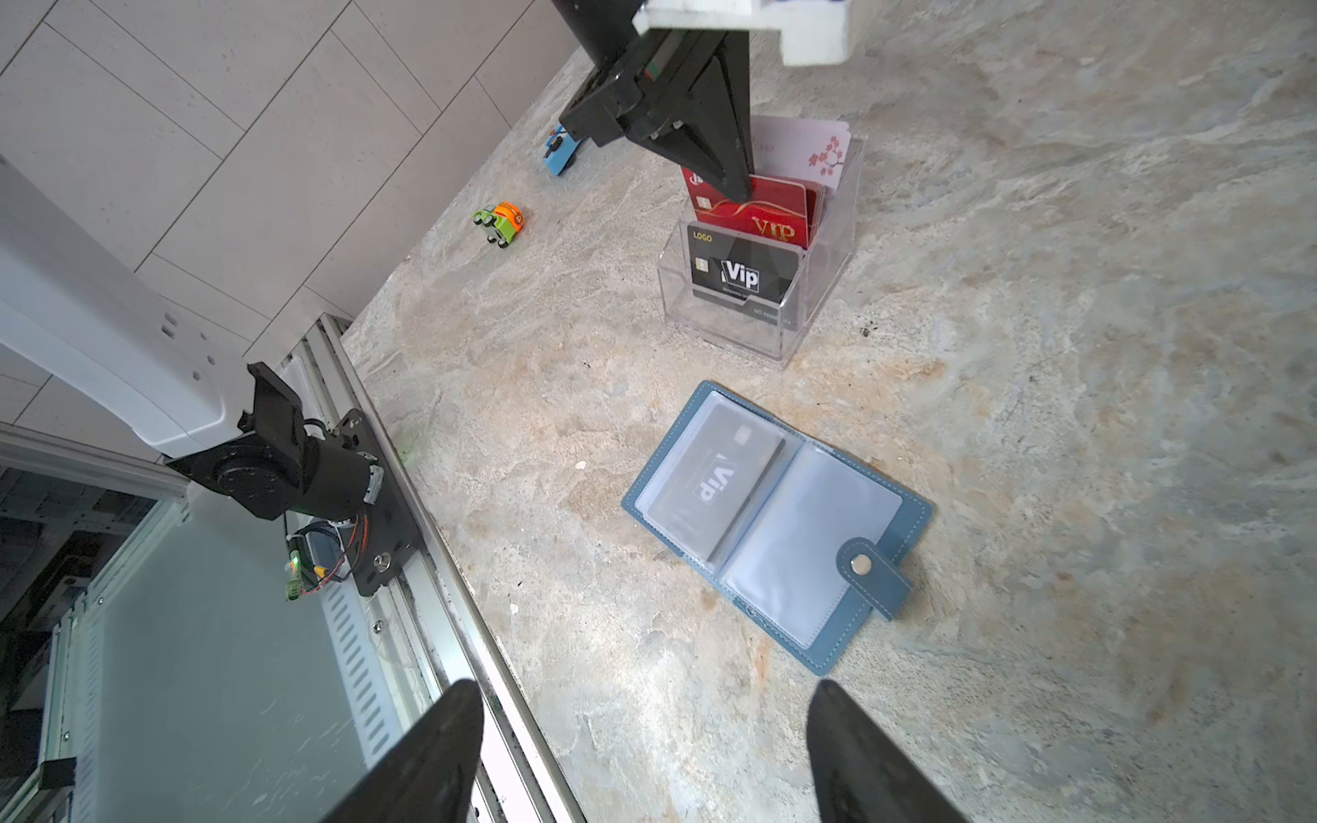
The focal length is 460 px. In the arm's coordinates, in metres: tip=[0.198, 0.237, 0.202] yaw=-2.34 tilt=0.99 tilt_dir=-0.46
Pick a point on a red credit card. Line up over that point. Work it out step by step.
Red credit card: pixel (756, 215)
Spot straight below the gripper: (780, 694)
Offset right in the picture ~ 0.033 m (measured parallel to the ground, though from here the point appears left of the landing spot)
Offset up in the picture ~ 0.263 m
Picture right, in the arm's axes = (cos(yaw), sin(yaw)) = (cos(-2.34), sin(-2.34)) = (-0.696, -0.718)
Picture up, in the arm's axes = (-sin(yaw), cos(yaw)) = (0.718, -0.696)
Move = offset right * picture right + offset up * picture up = 0.033 * (-0.696, -0.718) + 0.263 * (0.718, -0.696) = (0.166, -0.207) m
Target = tip + move = (0.198, 0.237) + (0.166, -0.207) = (0.364, 0.030) m
Length of the move = sqrt(0.166**2 + (-0.207)**2) = 0.265 m
Lined up already (within 0.02 m)? 0.265 >= 0.02, so no
